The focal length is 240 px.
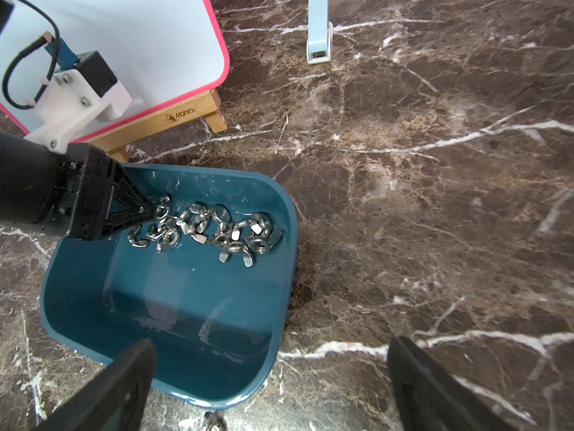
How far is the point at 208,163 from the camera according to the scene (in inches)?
11.90

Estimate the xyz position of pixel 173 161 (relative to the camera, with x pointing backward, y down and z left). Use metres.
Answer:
(-0.316, -0.069, 0.155)

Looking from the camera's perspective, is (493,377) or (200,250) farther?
(200,250)

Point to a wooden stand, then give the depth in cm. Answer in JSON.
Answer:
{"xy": [164, 120], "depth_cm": 26.6}

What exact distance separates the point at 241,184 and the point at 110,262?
0.194 metres

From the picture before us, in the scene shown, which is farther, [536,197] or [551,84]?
[551,84]

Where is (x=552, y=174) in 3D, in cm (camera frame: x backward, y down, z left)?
(-22.1, -3.2, -22.0)

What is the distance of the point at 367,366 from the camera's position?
0.203 m

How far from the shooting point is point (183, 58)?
0.246 meters

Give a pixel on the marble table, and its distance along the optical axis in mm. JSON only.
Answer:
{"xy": [447, 187], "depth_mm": 235}

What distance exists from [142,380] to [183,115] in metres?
0.252

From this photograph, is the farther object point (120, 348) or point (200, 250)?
point (200, 250)

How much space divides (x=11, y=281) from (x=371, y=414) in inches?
19.07

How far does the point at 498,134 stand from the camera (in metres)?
0.240

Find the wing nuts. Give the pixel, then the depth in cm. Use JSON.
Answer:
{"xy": [236, 234], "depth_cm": 25.4}

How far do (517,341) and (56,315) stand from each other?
0.387 m

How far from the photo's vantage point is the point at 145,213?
0.783 feet

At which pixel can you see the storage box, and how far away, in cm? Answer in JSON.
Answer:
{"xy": [168, 316], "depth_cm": 24.6}

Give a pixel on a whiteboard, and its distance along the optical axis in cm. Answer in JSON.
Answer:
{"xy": [130, 49], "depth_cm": 23.5}

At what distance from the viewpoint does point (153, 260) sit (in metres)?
0.272

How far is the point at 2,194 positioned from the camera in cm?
13.8

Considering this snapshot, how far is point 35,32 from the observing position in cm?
21.7
